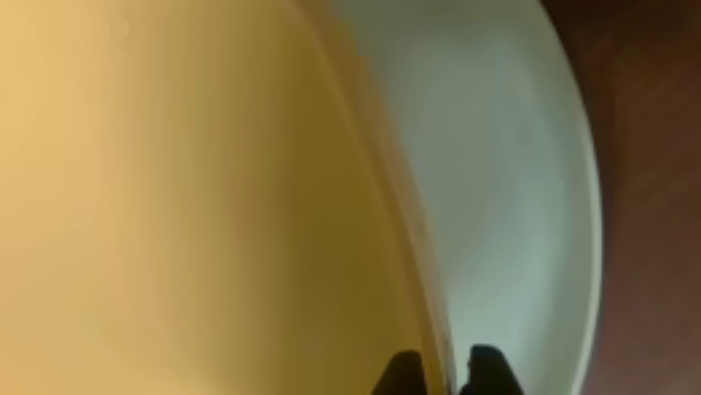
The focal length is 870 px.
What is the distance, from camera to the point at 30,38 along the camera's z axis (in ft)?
0.382

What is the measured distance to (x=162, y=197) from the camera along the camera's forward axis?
0.372 ft

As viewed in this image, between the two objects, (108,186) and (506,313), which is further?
(506,313)

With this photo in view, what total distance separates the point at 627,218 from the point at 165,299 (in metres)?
0.102

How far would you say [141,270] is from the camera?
11.7 cm

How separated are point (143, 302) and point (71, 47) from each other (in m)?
0.034

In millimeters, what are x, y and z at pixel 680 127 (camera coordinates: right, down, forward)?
(68, -14, 172)

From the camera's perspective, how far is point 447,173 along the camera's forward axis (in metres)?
0.179

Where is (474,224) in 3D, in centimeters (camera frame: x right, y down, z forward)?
(2.6, 0.5, 17.9)

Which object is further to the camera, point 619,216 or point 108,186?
point 619,216

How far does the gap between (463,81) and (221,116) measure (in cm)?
7.9

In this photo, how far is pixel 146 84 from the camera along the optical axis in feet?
0.365

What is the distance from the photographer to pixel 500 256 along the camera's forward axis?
0.585 ft

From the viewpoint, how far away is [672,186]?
0.571 ft

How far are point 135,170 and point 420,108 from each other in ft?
0.255

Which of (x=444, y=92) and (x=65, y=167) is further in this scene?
(x=444, y=92)

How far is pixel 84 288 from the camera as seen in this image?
0.122 metres
